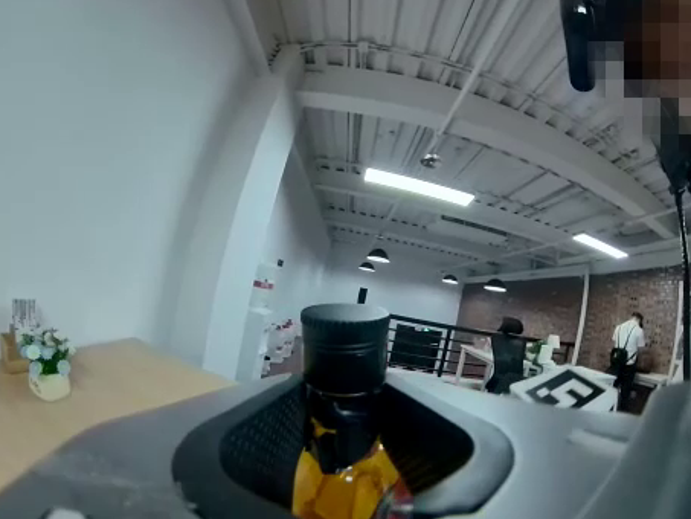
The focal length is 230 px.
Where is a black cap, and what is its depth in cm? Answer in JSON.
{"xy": [347, 338], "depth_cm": 8.0}
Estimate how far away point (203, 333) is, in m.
1.157
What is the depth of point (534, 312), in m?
4.284
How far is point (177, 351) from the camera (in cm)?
113.6
